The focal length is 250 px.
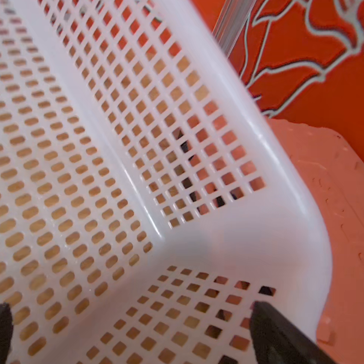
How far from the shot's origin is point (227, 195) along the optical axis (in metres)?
0.180

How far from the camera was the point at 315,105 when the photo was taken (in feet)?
1.130

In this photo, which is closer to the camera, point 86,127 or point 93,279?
point 93,279

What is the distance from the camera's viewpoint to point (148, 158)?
20.5 centimetres

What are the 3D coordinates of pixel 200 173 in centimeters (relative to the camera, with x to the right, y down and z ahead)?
(1.2, -0.6, 19.0)

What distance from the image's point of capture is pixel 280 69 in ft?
1.242

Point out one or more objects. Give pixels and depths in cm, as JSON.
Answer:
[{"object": "pale perforated plastic basket", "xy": [287, 195], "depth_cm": 16.1}]

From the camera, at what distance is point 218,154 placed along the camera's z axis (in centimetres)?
17.4

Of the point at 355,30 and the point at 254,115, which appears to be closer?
the point at 254,115

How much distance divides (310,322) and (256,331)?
0.041 m

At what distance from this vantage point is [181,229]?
0.674 ft

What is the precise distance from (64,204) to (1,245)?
1.93 inches

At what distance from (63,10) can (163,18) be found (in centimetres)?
10.7

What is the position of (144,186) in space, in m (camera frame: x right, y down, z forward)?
(-0.033, 0.003, 0.212)

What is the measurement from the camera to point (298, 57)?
1.171 ft

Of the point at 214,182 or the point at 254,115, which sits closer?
the point at 254,115

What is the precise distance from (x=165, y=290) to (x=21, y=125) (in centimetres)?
16.3

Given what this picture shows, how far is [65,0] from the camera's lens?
19.6 cm
